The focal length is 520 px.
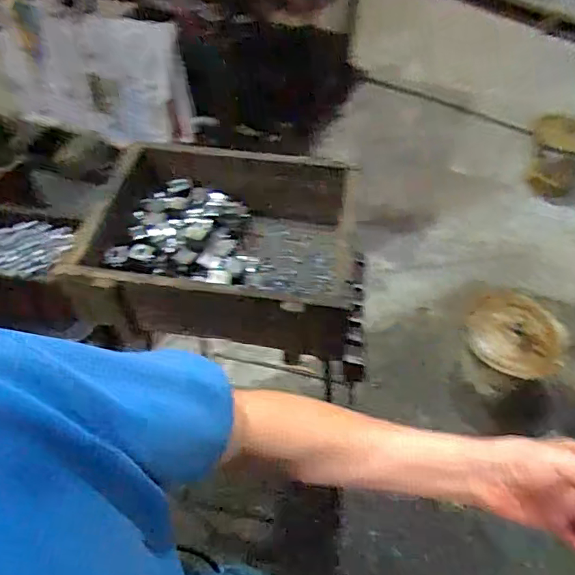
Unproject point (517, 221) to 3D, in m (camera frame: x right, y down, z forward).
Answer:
(0.844, -0.241, 1.915)

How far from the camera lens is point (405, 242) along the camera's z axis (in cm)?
204.5

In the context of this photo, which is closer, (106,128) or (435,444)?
(435,444)

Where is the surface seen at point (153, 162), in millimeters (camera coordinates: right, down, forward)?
(-440, -410, 1721)

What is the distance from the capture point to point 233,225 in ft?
2.87

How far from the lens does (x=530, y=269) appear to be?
6.132ft

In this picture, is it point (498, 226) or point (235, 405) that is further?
point (498, 226)

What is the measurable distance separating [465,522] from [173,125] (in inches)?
52.93

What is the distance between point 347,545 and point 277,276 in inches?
31.21

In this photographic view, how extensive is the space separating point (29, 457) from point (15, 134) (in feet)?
6.95

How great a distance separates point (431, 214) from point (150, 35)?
1159mm

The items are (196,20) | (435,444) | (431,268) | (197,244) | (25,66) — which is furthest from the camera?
(431,268)

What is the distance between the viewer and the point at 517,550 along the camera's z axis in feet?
3.87

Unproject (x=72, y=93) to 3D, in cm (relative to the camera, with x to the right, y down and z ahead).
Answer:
(-64.4, -58.1, 156.8)

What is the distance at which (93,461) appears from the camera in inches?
9.90

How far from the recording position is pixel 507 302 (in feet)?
4.66

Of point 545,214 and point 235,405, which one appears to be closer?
point 235,405

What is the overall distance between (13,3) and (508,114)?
211.0 cm

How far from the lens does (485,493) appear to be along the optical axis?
403mm

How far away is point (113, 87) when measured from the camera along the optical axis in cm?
154.3

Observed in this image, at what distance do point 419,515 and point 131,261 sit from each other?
0.94 meters

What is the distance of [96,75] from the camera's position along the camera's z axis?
5.029ft

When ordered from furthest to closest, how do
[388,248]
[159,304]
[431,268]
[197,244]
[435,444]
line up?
[388,248]
[431,268]
[197,244]
[159,304]
[435,444]
